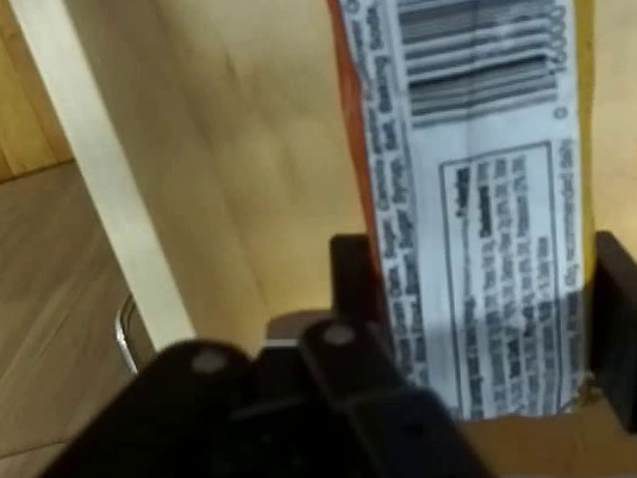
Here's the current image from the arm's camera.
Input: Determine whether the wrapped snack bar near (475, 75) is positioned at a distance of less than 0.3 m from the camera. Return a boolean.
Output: True
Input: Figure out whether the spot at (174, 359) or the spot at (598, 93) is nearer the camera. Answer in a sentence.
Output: In the comparison between the spot at (598, 93) and the spot at (174, 359), the closer to the camera is the spot at (174, 359).
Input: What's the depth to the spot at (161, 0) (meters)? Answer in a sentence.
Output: The range from the camera to the spot at (161, 0) is 0.294 m.
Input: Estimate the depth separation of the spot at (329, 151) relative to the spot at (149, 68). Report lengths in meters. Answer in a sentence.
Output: Measured from the camera, the spot at (329, 151) sits behind the spot at (149, 68) by 0.048 m.
